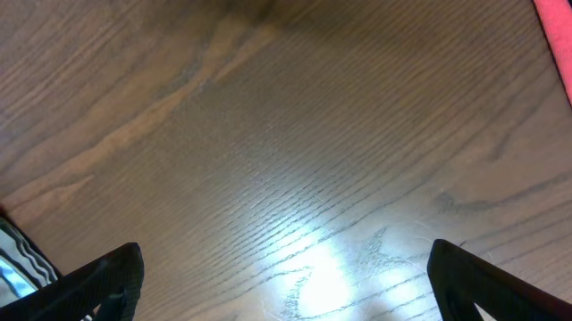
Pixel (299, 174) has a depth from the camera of 24cm.
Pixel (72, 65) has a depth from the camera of 24cm.
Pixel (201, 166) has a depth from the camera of 25cm.
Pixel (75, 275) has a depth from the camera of 7cm.
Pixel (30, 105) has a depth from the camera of 25cm.
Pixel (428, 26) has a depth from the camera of 22cm.
